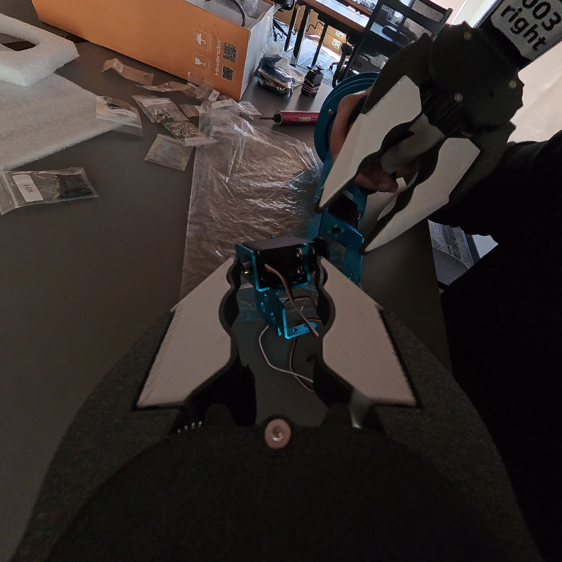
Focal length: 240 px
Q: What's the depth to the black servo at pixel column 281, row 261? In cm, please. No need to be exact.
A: Approx. 14 centimetres
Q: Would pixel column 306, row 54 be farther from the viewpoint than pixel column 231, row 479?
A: Yes
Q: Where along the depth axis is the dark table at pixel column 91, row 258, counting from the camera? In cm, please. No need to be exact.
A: Approx. 18 centimetres
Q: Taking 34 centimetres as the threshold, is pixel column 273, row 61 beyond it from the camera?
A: Yes
